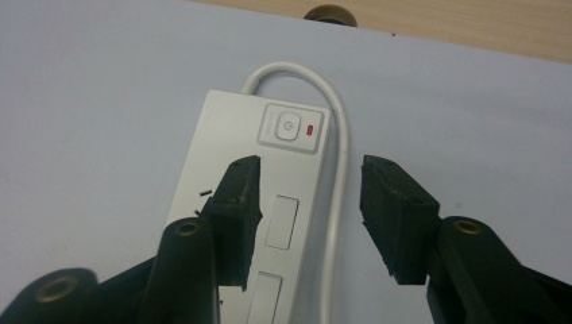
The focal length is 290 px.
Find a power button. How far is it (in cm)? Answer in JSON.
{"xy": [289, 118], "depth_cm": 18.5}
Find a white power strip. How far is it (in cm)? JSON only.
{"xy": [274, 130], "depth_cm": 18.4}
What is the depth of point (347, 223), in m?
0.191
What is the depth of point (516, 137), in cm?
19.7
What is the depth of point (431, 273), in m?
0.074
